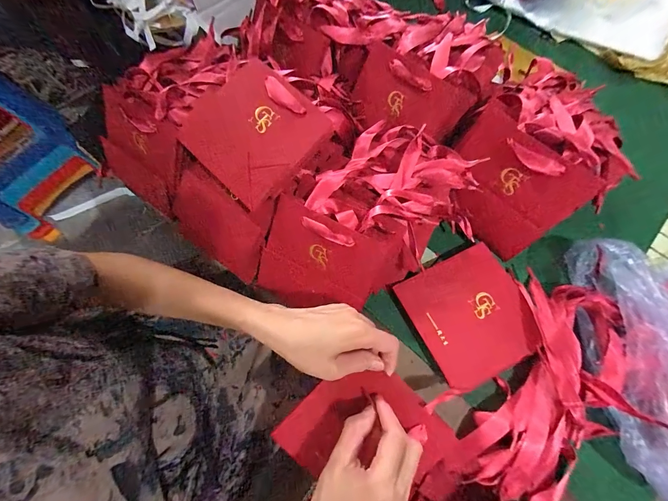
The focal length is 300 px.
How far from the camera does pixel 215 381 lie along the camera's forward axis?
0.471 metres

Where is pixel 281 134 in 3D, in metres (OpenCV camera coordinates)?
(-0.062, -0.138, 0.353)

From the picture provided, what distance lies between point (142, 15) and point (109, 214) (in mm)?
831

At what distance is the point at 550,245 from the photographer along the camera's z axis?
0.415 meters

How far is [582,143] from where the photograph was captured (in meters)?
0.317

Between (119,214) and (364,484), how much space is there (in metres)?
1.125

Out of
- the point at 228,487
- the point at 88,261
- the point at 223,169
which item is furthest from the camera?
the point at 228,487

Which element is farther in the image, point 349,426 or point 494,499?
point 494,499

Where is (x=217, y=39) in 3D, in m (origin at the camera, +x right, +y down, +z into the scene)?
(-0.179, -0.323, 0.453)

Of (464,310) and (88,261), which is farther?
(464,310)

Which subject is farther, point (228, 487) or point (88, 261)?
point (228, 487)

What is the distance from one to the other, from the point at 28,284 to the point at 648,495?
2.091 feet

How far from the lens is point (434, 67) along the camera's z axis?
385 millimetres

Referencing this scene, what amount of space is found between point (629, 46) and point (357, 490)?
832mm

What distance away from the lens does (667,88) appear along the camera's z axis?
1.644 feet

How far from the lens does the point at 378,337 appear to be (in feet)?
0.946

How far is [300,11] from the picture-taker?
15.75 inches

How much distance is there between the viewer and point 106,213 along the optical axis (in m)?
0.990

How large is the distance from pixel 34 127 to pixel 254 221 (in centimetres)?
81.3

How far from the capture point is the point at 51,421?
0.765 ft

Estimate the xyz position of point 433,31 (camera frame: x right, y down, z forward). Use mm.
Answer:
(136, -299, 409)

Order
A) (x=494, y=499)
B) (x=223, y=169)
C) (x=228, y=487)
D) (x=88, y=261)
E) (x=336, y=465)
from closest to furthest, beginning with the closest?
(x=336, y=465) → (x=88, y=261) → (x=223, y=169) → (x=228, y=487) → (x=494, y=499)

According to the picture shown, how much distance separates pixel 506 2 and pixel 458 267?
525 millimetres
